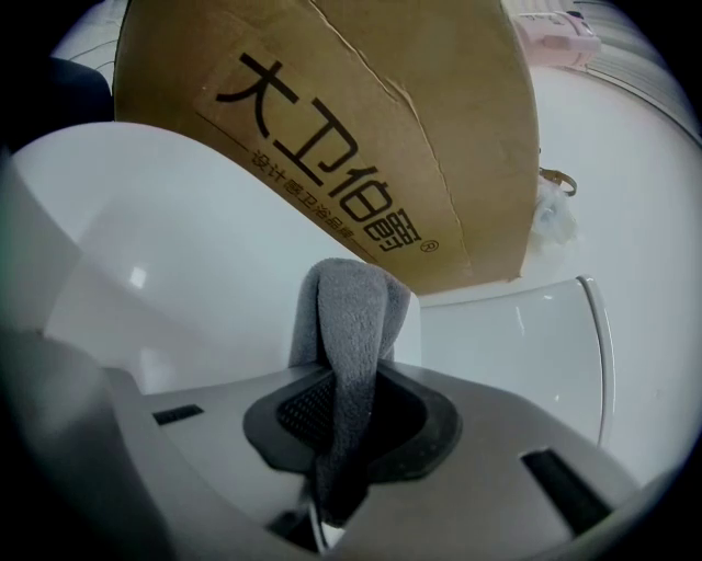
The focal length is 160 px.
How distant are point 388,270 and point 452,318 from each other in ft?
0.570

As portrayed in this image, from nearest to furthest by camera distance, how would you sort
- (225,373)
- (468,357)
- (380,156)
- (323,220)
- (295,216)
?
(225,373), (295,216), (380,156), (468,357), (323,220)

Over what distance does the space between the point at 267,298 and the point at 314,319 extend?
3.2 centimetres

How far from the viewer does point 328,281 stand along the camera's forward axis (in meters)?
0.103

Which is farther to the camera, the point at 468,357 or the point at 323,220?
the point at 323,220

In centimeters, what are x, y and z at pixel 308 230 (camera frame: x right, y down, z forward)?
(-3.6, -3.8, 12.6)

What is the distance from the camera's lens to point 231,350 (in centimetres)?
7.0

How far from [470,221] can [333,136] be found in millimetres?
225

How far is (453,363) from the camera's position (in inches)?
7.92

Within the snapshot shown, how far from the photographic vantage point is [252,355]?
0.077 m

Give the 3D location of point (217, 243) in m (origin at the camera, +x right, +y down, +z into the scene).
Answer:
(-0.074, -0.019, 0.074)

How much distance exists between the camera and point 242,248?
0.085m

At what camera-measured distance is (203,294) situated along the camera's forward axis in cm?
6.5

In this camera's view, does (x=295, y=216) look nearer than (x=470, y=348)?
Yes

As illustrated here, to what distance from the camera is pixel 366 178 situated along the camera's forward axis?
188 mm

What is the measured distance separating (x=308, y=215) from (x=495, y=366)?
1.136ft

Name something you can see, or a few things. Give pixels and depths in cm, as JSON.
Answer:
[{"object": "grey cloth", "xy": [349, 319], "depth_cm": 9.6}]

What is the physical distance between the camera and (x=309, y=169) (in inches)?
7.11
